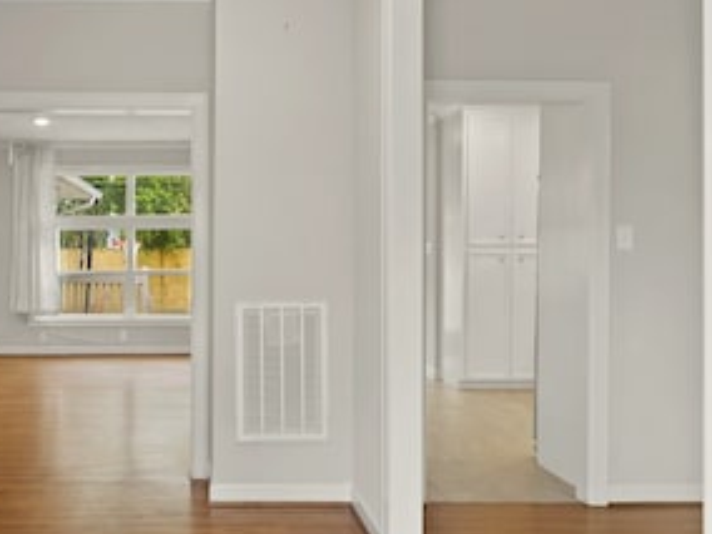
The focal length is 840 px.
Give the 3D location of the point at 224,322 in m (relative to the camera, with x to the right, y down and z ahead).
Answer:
(-0.63, 0.26, 3.90)

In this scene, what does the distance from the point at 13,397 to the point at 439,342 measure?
3.69 m

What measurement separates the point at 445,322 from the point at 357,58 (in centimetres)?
397

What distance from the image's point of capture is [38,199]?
8.83 metres

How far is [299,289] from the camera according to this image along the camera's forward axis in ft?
12.9

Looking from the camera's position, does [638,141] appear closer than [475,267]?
Yes

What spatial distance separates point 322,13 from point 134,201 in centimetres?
617

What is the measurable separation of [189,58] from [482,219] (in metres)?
3.66

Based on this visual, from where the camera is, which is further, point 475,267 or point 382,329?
point 475,267

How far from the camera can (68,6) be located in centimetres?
410

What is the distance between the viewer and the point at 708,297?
1.27 metres

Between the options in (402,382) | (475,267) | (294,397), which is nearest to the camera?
(402,382)

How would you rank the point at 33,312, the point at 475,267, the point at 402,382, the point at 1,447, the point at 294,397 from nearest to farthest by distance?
the point at 402,382 < the point at 294,397 < the point at 1,447 < the point at 475,267 < the point at 33,312

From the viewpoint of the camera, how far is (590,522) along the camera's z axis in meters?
3.88

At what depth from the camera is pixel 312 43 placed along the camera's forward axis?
3.90 m

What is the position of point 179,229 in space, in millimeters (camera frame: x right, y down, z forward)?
(-2099, -445, 9678)

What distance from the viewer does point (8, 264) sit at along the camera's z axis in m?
8.79

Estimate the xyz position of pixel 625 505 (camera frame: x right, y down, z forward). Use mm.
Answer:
(1206, 1096, 4174)

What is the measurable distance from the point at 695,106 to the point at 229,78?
217 cm

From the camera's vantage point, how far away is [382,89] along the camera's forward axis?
3329 mm

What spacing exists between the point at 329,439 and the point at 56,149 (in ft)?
21.3

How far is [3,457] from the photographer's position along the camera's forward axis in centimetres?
450

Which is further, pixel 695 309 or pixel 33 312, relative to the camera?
pixel 33 312
